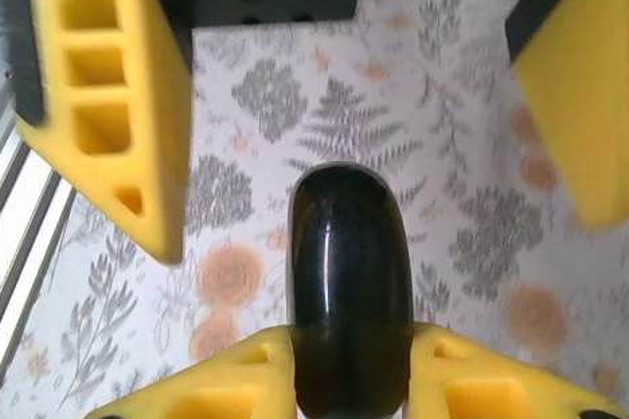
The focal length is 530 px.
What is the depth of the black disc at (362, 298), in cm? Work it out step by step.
Actual span ≈ 2.0 cm
Edge pixels: (289, 298), (411, 298)
Apparent span = 411 − 289 = 122 px
Depth = focal length × actual span ÷ apparent span = 530 × 2.0 ÷ 122 = 8.7 cm
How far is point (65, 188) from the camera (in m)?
0.355
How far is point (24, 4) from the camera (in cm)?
9.6
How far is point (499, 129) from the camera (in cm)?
40.0
